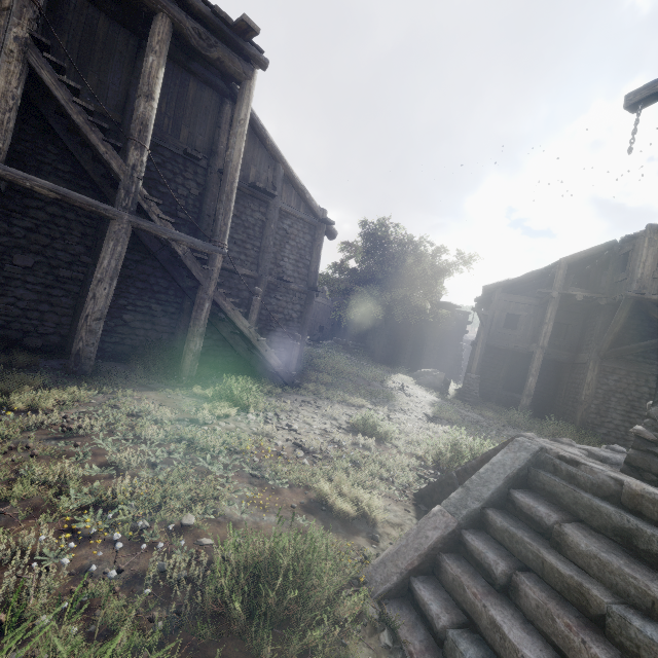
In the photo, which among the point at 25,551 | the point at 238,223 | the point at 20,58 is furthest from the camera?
the point at 238,223

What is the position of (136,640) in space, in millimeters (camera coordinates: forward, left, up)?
(2131, 1249, -2014)

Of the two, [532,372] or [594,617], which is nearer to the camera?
[594,617]

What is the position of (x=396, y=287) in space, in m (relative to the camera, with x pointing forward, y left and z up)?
(24.44, -5.00, 3.09)

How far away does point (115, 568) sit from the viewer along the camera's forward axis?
2693 millimetres

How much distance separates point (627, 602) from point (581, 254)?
721 inches

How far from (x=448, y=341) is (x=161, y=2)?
95.2 feet

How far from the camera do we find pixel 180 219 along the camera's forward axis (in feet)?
34.4

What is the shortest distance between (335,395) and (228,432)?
18.8 ft

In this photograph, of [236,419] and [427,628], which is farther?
[236,419]

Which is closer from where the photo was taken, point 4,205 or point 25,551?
point 25,551

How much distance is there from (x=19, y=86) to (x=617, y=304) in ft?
70.8

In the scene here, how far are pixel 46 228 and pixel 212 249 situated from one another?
408 cm

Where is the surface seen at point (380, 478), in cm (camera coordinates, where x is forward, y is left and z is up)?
(563, -89, -256)

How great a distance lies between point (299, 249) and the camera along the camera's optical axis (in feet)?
44.5

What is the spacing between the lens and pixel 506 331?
19375 mm

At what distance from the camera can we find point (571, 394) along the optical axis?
17.1m

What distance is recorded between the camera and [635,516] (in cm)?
262

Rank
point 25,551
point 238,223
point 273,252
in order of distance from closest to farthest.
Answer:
point 25,551, point 238,223, point 273,252

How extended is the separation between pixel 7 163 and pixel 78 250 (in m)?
2.26

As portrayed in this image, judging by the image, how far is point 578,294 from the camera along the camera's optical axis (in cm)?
1584

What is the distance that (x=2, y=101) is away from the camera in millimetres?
6117

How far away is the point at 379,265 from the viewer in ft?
78.7
